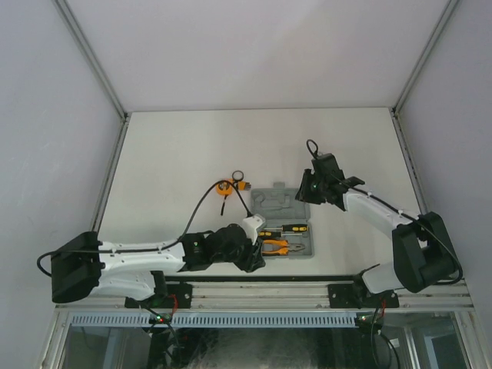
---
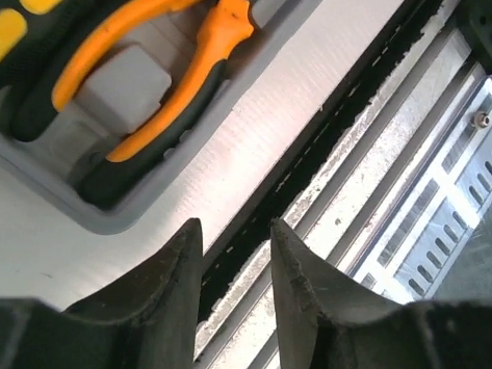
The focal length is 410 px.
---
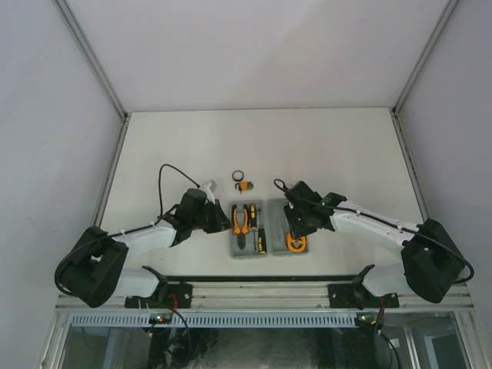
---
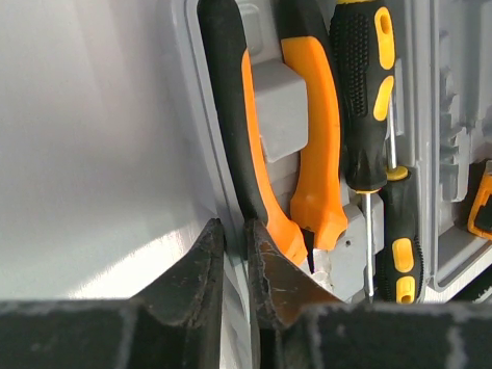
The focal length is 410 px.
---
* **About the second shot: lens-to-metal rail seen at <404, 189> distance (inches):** 10.0
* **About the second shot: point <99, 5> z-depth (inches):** 6.1
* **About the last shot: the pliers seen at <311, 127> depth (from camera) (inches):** 6.5
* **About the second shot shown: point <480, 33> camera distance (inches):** 10.1
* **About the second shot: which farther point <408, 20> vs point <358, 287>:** point <408, 20>
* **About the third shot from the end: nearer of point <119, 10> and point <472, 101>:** point <119, 10>
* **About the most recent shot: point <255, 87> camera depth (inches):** 5.8
